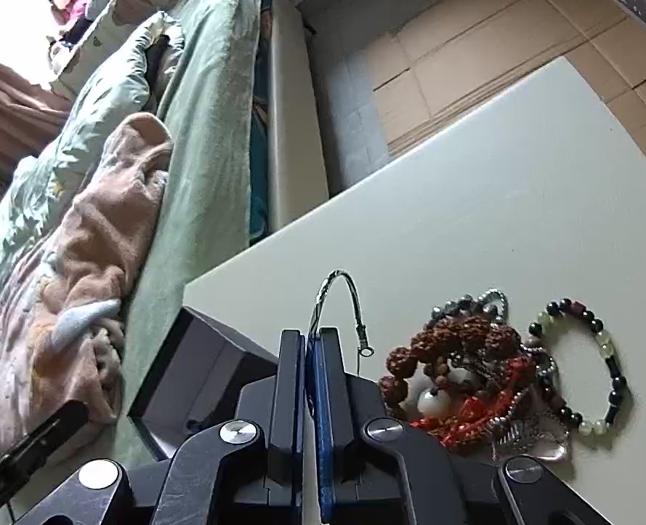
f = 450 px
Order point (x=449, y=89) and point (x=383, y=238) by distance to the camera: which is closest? point (x=383, y=238)
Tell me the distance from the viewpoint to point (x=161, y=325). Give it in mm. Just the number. 491
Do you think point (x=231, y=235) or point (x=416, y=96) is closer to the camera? point (x=231, y=235)
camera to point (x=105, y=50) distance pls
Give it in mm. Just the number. 1622
